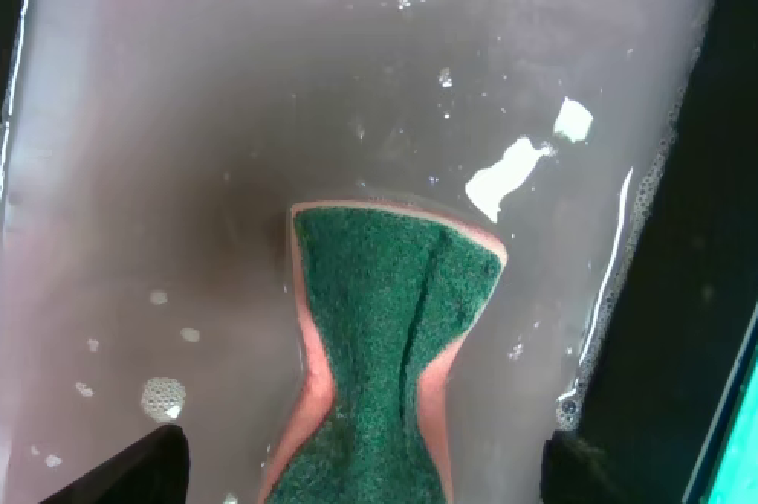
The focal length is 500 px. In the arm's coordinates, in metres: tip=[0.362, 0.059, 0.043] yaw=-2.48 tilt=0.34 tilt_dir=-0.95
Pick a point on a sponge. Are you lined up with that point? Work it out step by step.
Sponge: at (398, 266)
Going straight down, the gripper lands at: (361, 418)
Gap right in the picture: about 0.007 m
Gap up in the picture: about 0.034 m
Picture right, in the arm's axes = (cos(yaw), sin(yaw)) = (cos(-2.48), sin(-2.48)) = (-0.789, -0.614)
Picture up, in the arm's axes = (-sin(yaw), cos(yaw)) = (0.614, -0.789)
Move = gap right * picture right + gap up * picture up = 0.007 * (-0.789, -0.614) + 0.034 * (0.614, -0.789) = (0.015, -0.031) m
Target = tip + move = (0.362, 0.059) + (0.015, -0.031) = (0.377, 0.028) m
Distance to move = sqrt(0.015^2 + (-0.031)^2) = 0.034 m
Lined up (within 0.02 m)? 0.034 >= 0.02, so no
